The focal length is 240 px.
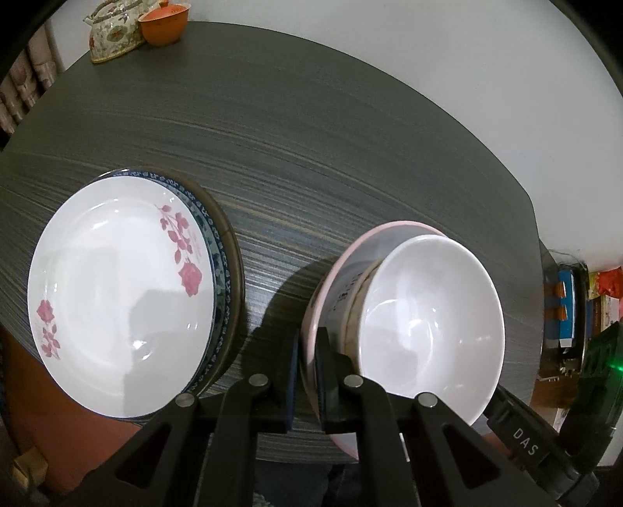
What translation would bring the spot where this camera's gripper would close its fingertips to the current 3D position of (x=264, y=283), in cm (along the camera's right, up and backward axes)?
(-3.7, 2.2, -5.8)

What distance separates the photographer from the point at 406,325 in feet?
0.529

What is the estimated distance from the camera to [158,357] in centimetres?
13.6

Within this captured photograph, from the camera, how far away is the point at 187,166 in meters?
0.187

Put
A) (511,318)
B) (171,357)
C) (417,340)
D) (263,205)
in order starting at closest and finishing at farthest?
(171,357)
(417,340)
(263,205)
(511,318)

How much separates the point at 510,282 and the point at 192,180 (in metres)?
0.486

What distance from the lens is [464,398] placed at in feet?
0.385

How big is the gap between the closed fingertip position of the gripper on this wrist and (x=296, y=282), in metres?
0.073

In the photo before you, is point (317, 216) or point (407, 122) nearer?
point (317, 216)

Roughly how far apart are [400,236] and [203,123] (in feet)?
0.726

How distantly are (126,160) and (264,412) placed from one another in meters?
0.249

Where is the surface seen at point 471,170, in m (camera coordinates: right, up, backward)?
(0.289, 0.175, -0.334)

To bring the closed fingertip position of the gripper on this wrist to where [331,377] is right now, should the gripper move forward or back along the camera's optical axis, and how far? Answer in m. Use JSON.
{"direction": "back", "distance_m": 0.049}

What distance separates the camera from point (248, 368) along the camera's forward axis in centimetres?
17.2

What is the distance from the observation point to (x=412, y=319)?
0.162 metres

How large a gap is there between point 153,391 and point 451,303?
0.730ft

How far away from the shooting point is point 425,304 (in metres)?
0.161

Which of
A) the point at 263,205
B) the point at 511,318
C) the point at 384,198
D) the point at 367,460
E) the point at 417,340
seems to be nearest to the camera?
the point at 367,460

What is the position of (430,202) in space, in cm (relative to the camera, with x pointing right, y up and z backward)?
(15.4, 8.3, -27.3)

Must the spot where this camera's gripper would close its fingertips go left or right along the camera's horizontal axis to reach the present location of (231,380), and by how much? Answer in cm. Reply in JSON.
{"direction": "left", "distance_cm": 6.3}

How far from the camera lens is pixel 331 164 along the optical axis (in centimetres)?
23.4

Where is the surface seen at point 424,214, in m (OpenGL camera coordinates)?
(0.138, 0.065, -0.263)

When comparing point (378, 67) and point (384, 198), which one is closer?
point (384, 198)

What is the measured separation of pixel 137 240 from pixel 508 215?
0.577 meters

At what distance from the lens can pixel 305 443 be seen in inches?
6.79

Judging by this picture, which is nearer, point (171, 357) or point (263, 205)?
point (171, 357)

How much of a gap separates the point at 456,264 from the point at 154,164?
10.50 inches
